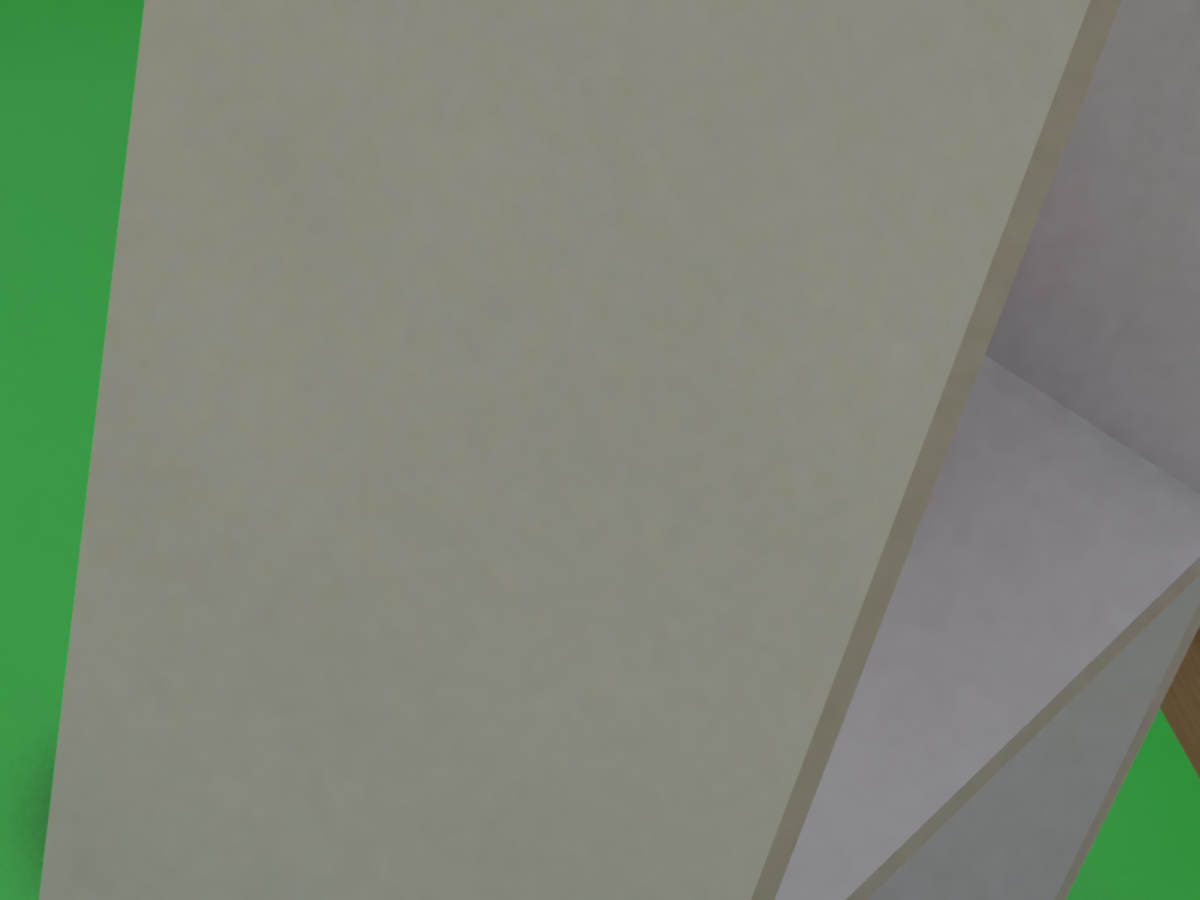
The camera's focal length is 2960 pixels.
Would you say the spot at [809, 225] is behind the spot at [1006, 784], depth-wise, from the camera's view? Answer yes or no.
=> no
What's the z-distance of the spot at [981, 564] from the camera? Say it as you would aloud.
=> sixty-nine centimetres
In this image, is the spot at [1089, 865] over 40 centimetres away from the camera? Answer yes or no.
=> yes
